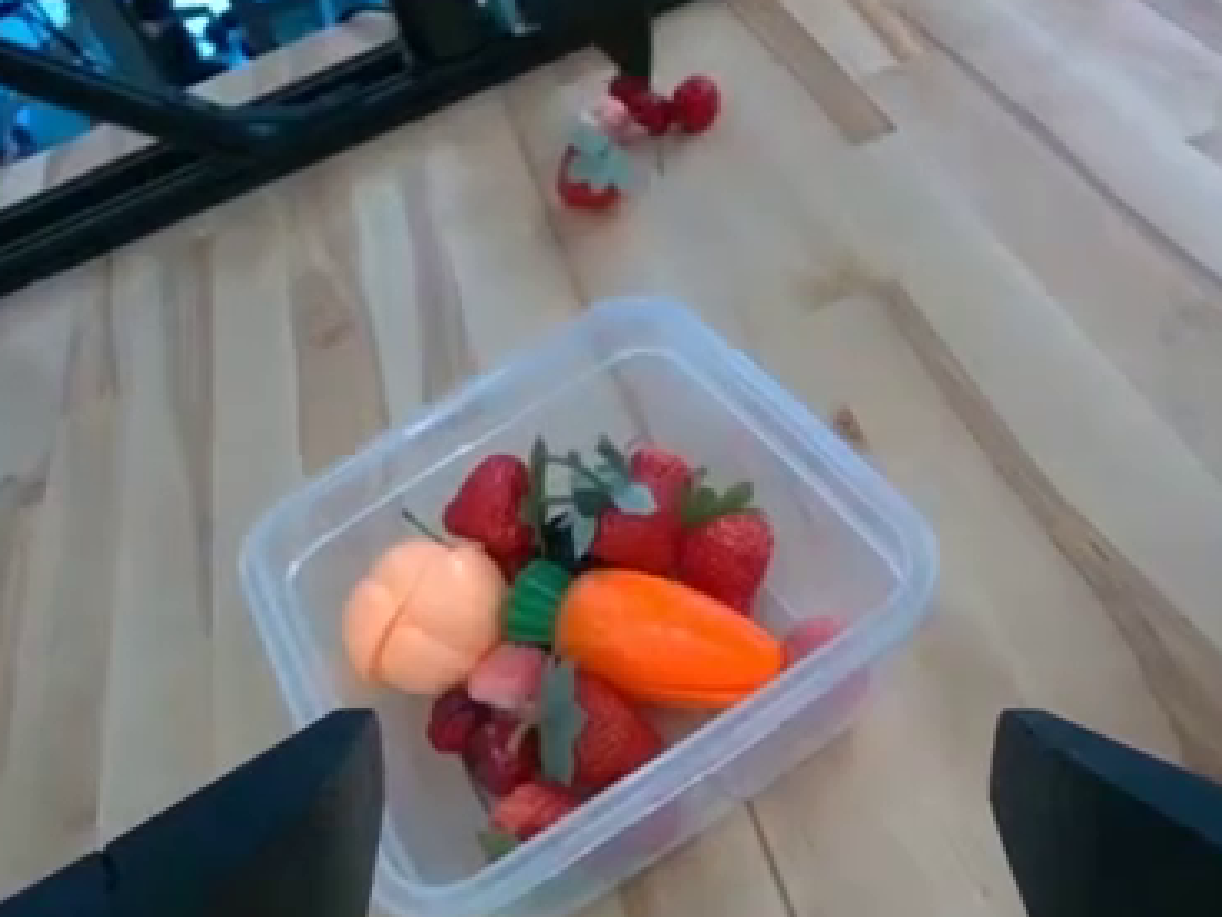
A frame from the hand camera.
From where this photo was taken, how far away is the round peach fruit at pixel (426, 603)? Around 0.342 metres.
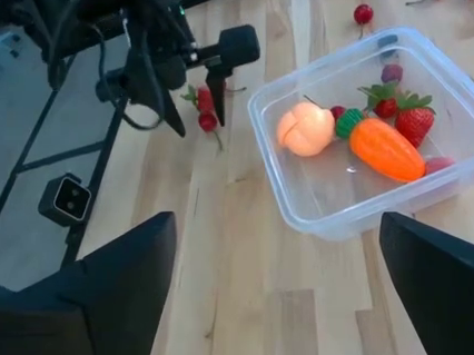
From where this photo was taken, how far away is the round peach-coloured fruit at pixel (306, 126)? Around 0.336 metres.
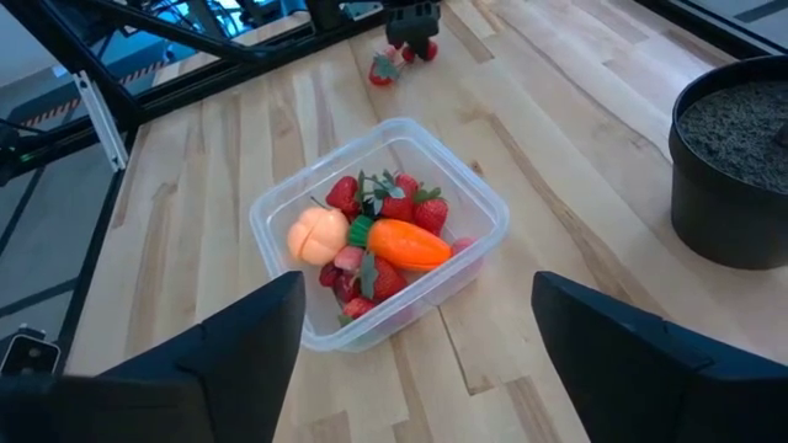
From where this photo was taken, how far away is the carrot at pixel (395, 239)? Around 0.322 metres.
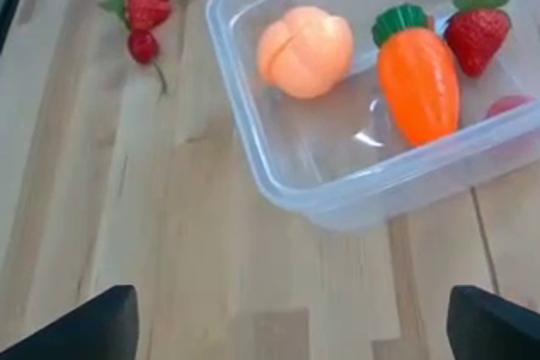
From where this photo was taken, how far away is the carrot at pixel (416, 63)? Around 0.282 metres.
